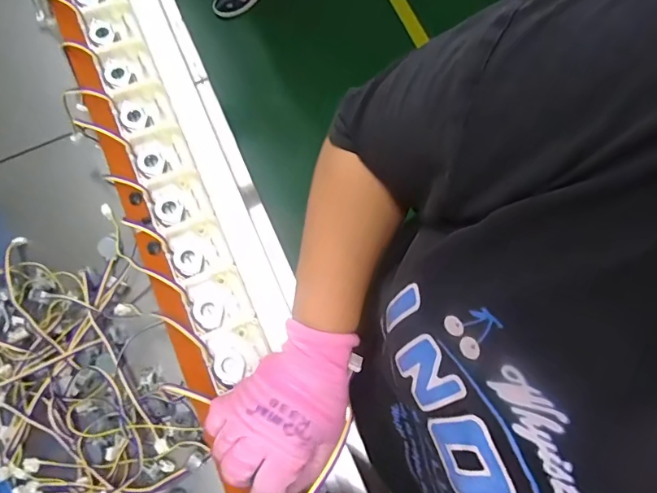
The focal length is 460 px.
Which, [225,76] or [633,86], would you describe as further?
[225,76]

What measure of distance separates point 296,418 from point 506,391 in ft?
0.470

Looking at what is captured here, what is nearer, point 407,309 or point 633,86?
point 633,86

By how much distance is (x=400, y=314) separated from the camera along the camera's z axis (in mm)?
284

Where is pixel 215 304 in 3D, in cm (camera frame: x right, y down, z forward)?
(-9.9, 5.1, 39.5)

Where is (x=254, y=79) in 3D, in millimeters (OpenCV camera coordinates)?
(-266, -591, 1615)

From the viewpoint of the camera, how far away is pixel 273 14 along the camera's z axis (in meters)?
1.568

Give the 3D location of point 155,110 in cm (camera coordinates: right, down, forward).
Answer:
(-16.9, -13.3, 44.0)

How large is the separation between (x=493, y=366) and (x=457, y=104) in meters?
0.130

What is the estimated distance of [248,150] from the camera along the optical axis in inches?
64.78

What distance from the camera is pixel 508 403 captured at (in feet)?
0.762

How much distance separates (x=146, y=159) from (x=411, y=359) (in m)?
0.300

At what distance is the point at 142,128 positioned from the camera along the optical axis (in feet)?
1.399

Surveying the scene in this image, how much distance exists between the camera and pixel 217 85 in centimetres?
156.7

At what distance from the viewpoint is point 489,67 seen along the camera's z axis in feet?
0.692

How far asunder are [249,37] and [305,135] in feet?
1.266

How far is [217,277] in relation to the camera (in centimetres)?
40.2

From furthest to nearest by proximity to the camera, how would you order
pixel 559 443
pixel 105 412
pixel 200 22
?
1. pixel 200 22
2. pixel 105 412
3. pixel 559 443

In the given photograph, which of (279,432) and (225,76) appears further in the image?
(225,76)

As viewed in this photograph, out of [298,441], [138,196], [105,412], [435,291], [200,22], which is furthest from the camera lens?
[200,22]

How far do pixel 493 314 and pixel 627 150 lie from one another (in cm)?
9.2

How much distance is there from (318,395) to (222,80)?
1.464m

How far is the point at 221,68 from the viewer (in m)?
1.567
